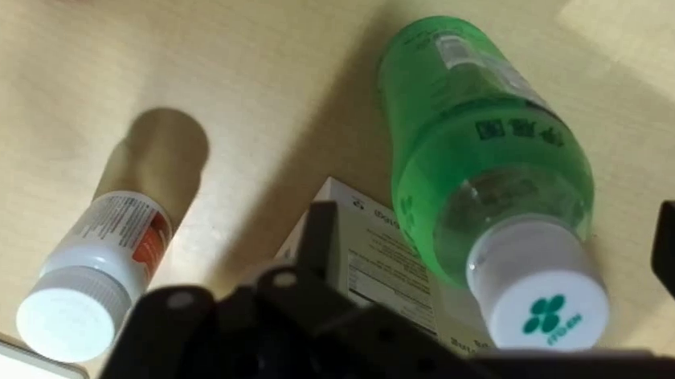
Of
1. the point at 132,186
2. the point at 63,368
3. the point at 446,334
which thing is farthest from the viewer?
the point at 63,368

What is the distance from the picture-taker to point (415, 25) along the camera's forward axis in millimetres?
299

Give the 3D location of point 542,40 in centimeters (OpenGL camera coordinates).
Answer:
(11.3, 8.2, -31.2)

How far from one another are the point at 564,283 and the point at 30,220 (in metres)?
0.34

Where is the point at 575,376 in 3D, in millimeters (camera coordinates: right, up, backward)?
(37, -29, -89)

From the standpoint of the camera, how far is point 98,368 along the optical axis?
431 mm

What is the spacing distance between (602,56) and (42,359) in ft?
1.36

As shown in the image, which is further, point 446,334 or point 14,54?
point 14,54

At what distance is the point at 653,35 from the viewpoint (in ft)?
1.01

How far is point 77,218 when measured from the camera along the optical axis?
1.230 feet

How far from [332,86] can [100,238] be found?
14.6cm

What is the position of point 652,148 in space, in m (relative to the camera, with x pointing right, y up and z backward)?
(0.190, 0.025, -0.339)

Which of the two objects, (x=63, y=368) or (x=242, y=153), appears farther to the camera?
(x=63, y=368)

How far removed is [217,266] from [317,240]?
10.51 inches

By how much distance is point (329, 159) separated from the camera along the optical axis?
350 millimetres

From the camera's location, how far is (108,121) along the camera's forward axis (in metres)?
0.34

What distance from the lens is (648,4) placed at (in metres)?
0.30

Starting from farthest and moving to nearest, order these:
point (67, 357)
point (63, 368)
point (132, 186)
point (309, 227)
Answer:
1. point (63, 368)
2. point (132, 186)
3. point (67, 357)
4. point (309, 227)

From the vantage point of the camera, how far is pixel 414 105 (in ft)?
0.69

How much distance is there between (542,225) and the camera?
146 millimetres

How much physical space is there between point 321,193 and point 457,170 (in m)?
0.19

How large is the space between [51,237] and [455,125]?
0.30 m

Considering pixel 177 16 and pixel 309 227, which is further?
pixel 177 16
